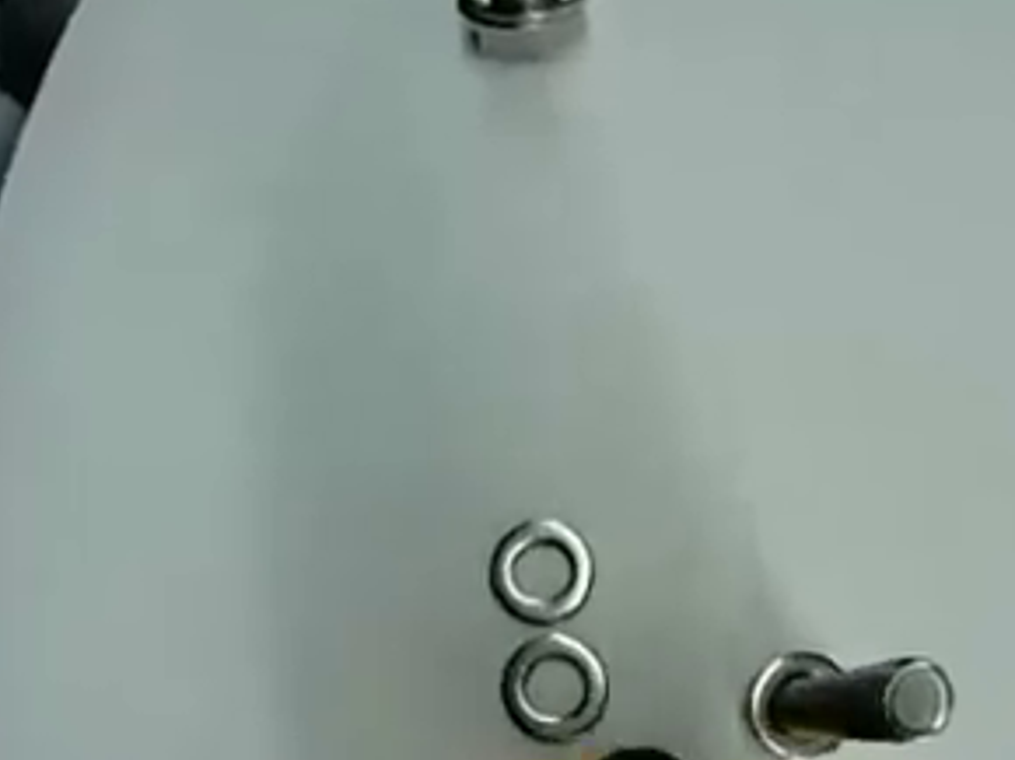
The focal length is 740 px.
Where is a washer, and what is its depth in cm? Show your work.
Position in the image: (540, 530)
Opposite edges: (506, 536), (578, 608)
Size in pixels = sqrt((578 - 506)^2 + (608 - 536)^2) = 102 px
Actual size ≈ 1.9 cm
Depth = focal length * actual size / size in pixels = 740 * 1.9 / 102 = 13.8 cm
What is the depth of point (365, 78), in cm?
18.2
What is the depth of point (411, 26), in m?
0.190
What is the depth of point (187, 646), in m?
0.130
